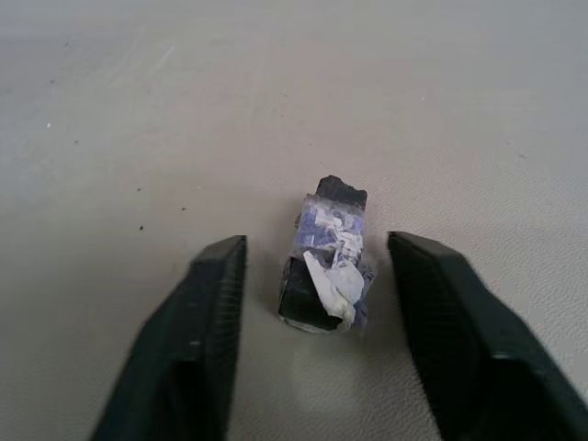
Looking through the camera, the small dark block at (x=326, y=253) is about 9.0 cm away.
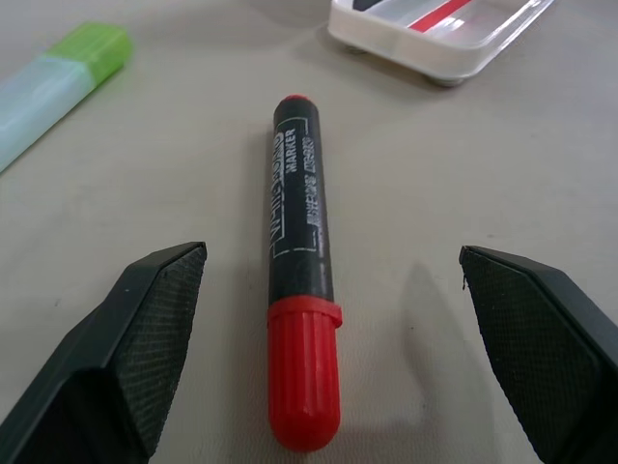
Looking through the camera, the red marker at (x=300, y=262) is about 10.5 cm away.
